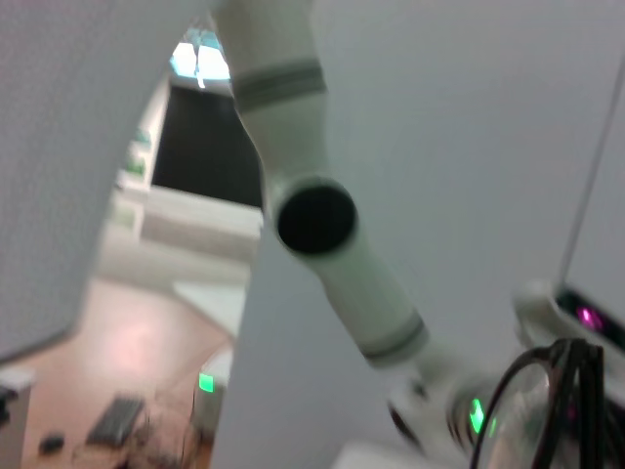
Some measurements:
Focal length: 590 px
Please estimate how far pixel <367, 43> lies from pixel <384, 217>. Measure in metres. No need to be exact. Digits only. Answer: 0.2
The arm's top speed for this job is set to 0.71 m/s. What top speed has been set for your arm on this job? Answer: My arm's top speed is set to 0.71 m/s.
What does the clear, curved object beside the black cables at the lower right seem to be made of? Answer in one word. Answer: Plastic
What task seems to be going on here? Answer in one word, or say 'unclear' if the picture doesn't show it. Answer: Unclear
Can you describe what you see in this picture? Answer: A blurry, tilted view shows a white robot arm with a black round joint cap in front of a pale grey surface, with black cables and a green light at the lower right and a room with a reddish floor on the left.
